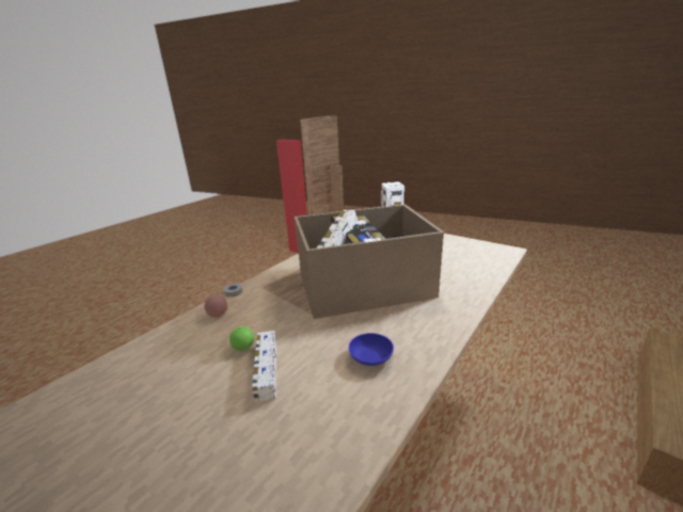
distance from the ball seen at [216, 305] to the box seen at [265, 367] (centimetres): 31.9
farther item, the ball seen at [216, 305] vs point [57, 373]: point [57, 373]
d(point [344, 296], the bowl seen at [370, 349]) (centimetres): 19.1
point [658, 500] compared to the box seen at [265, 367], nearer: box seen at [265, 367]
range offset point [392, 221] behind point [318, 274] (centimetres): 31.2
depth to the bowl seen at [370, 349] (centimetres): 91.5
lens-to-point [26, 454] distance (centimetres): 68.9
